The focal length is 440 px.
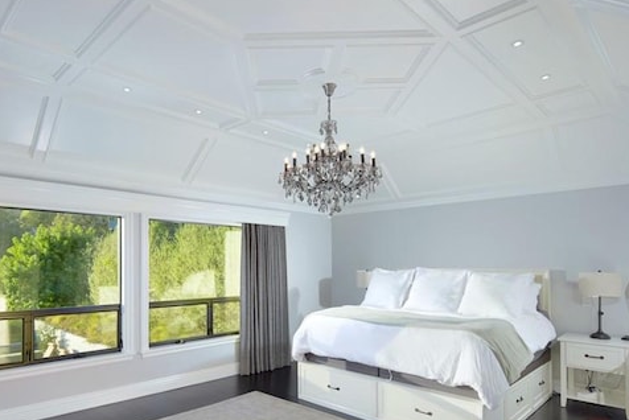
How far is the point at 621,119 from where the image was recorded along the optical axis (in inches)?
157

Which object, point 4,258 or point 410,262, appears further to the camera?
point 410,262

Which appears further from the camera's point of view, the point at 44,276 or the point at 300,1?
the point at 44,276

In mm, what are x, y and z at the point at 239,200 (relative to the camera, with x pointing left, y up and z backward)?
(932, 119, -5392)

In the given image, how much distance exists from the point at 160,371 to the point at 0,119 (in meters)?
2.84

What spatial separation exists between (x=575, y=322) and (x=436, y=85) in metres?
3.02

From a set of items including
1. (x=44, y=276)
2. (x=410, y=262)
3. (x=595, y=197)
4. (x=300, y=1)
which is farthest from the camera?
(x=410, y=262)

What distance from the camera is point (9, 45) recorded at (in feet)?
8.10

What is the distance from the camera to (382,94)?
3.52 m

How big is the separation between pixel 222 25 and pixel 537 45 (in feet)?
6.08

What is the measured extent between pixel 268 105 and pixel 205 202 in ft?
5.80

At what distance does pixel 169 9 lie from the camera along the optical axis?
2.24 m

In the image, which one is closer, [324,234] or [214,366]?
[214,366]

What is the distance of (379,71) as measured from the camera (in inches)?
123

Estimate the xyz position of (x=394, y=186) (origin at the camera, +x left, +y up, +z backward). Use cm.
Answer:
(-100, 29, -580)

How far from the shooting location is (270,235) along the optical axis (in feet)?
18.5

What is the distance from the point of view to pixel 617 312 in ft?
14.8

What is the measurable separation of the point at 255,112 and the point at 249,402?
2718 mm

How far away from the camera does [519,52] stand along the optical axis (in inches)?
114

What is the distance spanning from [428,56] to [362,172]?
0.84 m

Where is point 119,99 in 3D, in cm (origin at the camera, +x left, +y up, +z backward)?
(153, 86, -337)

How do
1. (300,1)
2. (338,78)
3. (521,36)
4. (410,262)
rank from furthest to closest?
(410,262), (338,78), (521,36), (300,1)

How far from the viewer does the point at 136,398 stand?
13.7 ft
